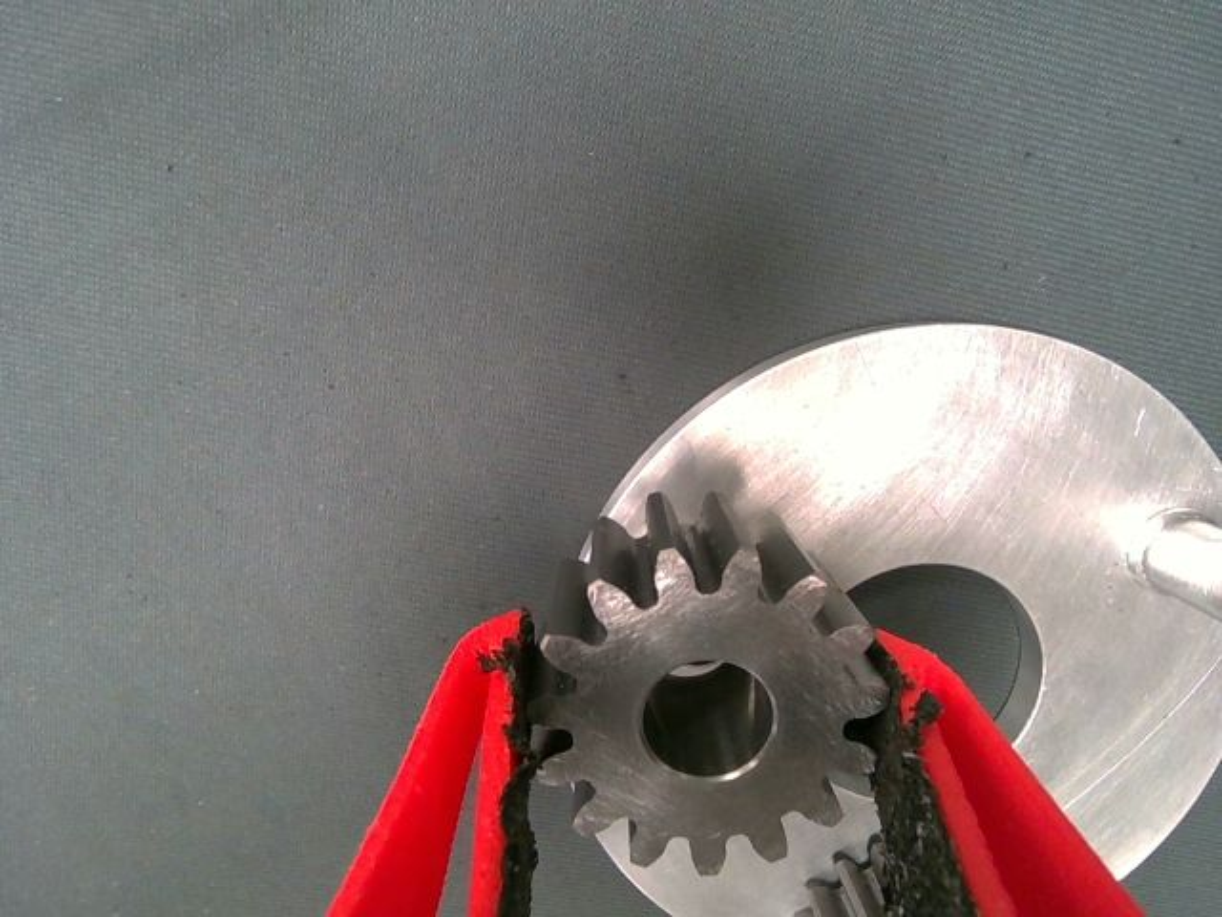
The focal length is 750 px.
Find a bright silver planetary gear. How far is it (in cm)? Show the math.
Position in the image: (707, 650)
Opposite edges: (547, 660), (878, 710)
Span in the image = sqrt((878 - 547)^2 + (710 - 660)^2) = 335 px
Physical span ≈ 3.8 cm
Distance = focal length * physical span / span in the image = 750 * 3.8 / 335 = 8.5 cm
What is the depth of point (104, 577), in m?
0.132
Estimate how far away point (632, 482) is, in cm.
12.8
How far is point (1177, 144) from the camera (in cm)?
12.5
